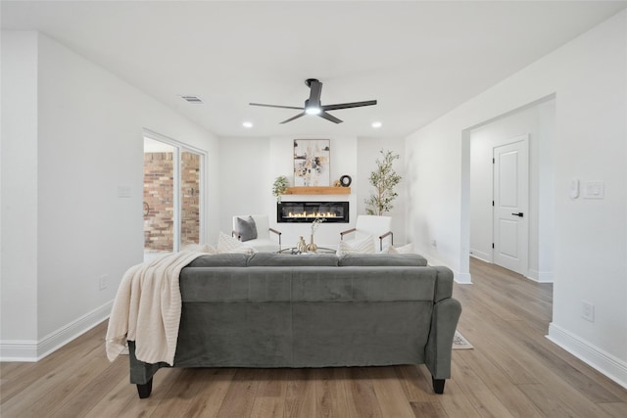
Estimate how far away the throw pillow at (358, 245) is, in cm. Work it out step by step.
Edges: (338, 245), (375, 244)
Actual span ≈ 33.3 cm
Span in pixels = sqrt((375 - 338)^2 + (245 - 244)^2) = 37 px
Focal length ≈ 290 px
Depth = focal length * actual span / span in pixels = 290 * 33.3 / 37 = 261.0 cm
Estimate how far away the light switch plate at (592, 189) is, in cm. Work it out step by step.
Edges: (581, 190), (604, 190)
Actual span ≈ 17.2 cm
Span in pixels = 604 - 581 = 23 px
Depth = focal length * actual span / span in pixels = 290 * 17.2 / 23 = 216.9 cm
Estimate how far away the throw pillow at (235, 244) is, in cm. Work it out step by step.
Edges: (216, 248), (255, 250)
Actual span ≈ 36.0 cm
Span in pixels = sqrt((255 - 216)^2 + (250 - 248)^2) = 39 px
Depth = focal length * actual span / span in pixels = 290 * 36.0 / 39 = 267.7 cm
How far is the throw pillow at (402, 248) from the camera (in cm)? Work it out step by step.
Edges: (387, 252), (413, 247)
Actual span ≈ 22.0 cm
Span in pixels = sqrt((413 - 387)^2 + (252 - 247)^2) = 26 px
Depth = focal length * actual span / span in pixels = 290 * 22.0 / 26 = 245.4 cm
